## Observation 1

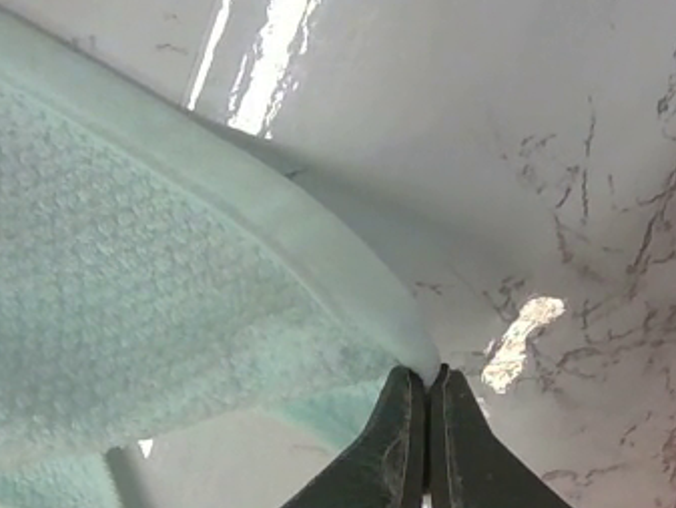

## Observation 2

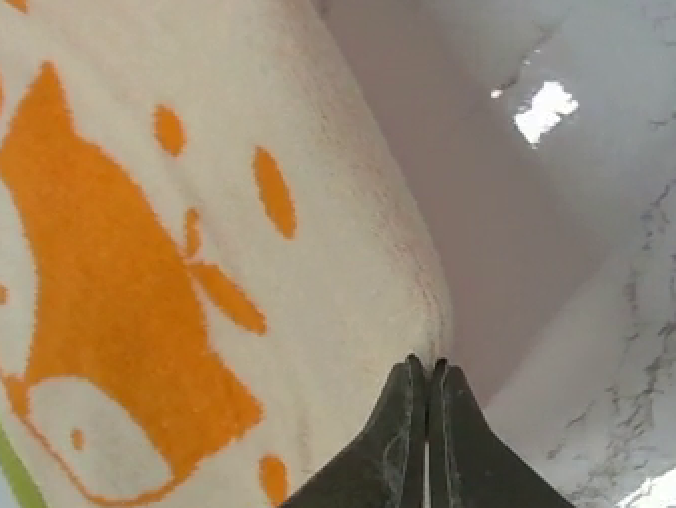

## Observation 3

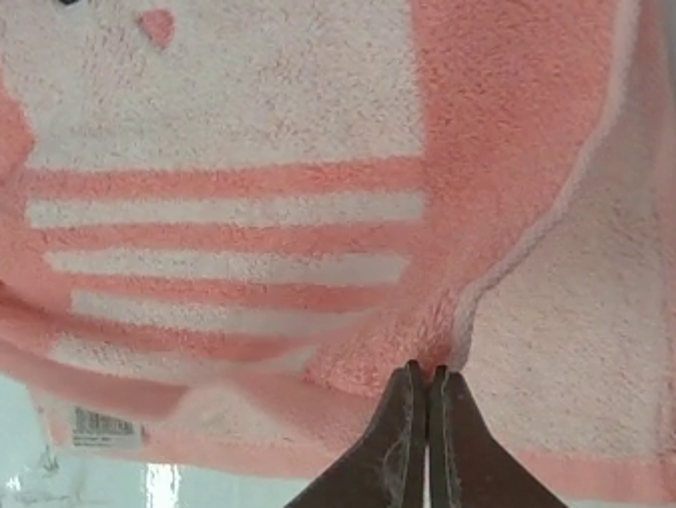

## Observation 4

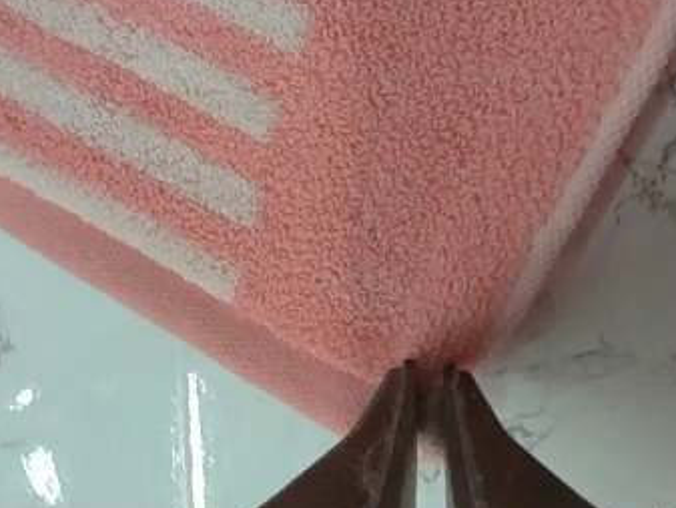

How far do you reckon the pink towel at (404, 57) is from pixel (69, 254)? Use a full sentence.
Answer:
The segment joining the pink towel at (404, 57) and pixel (69, 254) has a length of 9.6 cm.
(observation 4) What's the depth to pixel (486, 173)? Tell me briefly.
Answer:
The camera is separated from pixel (486, 173) by 13.3 cm.
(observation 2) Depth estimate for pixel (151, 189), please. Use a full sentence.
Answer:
From the look of it, pixel (151, 189) is 27.7 cm from the camera.
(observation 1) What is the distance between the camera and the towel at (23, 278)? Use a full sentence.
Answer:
Measured from the camera, the towel at (23, 278) is 18.3 cm away.
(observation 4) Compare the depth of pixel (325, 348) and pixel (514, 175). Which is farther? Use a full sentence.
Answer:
In terms of distance to the camera, between pixel (325, 348) and pixel (514, 175) the larger belongs to pixel (325, 348).
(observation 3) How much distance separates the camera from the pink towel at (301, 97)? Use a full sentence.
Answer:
In camera coordinates, the pink towel at (301, 97) has a depth of 21.0 cm.
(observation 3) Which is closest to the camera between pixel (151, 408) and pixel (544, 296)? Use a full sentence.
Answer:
For pixel (151, 408) versus pixel (544, 296), closer to the camera is pixel (544, 296).
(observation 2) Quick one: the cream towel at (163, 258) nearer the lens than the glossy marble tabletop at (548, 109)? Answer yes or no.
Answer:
No
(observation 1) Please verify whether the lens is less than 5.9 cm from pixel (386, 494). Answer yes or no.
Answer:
No
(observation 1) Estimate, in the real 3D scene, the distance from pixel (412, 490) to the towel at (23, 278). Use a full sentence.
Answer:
A string stretched from pixel (412, 490) to the towel at (23, 278) would measure 12.3 cm.
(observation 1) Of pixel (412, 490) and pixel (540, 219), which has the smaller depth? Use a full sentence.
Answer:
Checking pixel (412, 490) against pixel (540, 219), the one with less depth is pixel (412, 490).
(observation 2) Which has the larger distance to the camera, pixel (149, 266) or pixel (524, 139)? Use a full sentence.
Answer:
Between pixel (524, 139) and pixel (149, 266), the one that lies farther from the camera is pixel (149, 266).
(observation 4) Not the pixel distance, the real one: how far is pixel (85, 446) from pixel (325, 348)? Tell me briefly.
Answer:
The distance separating pixel (85, 446) and pixel (325, 348) is roughly 9.9 cm.
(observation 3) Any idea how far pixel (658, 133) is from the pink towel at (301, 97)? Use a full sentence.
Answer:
Going straight from pixel (658, 133) to the pink towel at (301, 97) covers 9.1 cm.
